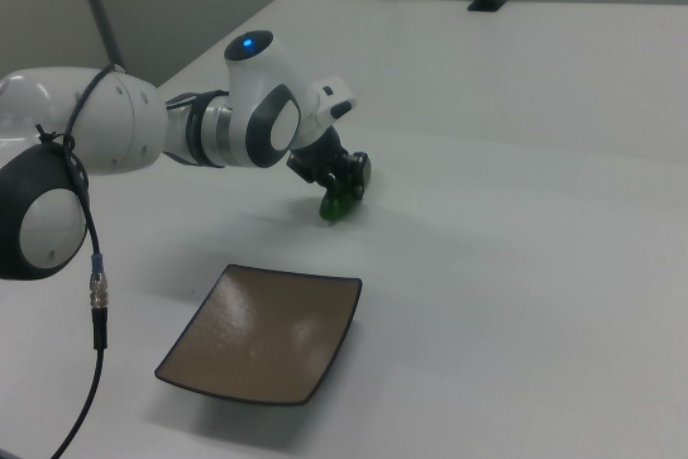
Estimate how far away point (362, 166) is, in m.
1.152
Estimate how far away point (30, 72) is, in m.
0.712
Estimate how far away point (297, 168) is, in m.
1.219
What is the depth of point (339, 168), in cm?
117.7
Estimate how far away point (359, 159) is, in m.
1.154
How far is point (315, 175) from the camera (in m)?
1.206
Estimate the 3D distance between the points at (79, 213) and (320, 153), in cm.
51.4
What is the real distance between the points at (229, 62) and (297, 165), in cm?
27.2
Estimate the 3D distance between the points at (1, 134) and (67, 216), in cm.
11.6
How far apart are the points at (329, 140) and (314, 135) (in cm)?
4.2
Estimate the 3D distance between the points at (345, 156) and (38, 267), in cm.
59.8
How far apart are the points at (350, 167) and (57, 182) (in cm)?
61.8
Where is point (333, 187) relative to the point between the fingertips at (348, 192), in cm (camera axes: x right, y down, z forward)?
-2.5, -0.8, 0.0
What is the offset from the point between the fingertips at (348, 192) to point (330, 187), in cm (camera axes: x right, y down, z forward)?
-2.9, -0.9, -0.7
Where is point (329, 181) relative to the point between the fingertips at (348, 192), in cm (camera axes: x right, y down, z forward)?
-3.1, -1.9, -1.1
